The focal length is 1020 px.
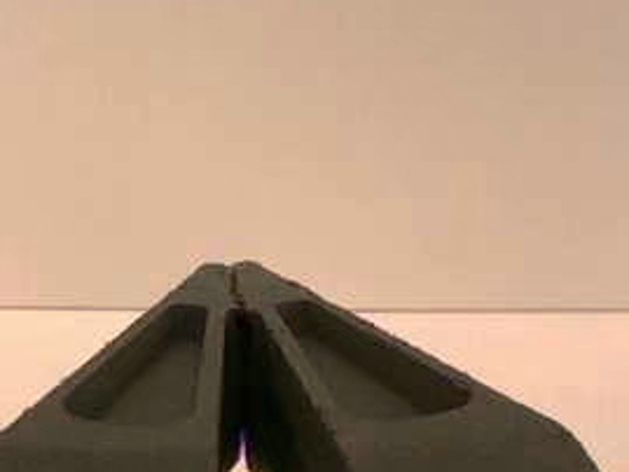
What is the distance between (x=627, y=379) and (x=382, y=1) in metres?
0.304

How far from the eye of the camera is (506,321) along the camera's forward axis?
766mm

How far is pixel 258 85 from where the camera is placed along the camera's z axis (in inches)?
26.09

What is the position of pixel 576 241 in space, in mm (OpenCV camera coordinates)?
(179, 2, 746)

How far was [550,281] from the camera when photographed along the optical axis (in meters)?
0.764

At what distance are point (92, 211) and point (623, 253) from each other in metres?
0.375

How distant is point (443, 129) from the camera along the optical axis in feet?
2.267

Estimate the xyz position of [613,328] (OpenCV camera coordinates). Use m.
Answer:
(0.207, 0.063, 0.764)

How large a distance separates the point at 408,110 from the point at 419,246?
4.24 inches

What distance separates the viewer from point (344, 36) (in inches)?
25.57

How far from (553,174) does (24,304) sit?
0.389 m

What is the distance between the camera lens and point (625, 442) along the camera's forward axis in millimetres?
680

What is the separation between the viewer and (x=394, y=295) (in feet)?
2.499

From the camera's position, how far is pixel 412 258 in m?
0.746

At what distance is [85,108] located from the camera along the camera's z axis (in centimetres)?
66.3

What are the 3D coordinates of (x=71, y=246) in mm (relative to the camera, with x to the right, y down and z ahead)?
(-177, 8, 720)

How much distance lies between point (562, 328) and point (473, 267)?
7.6cm
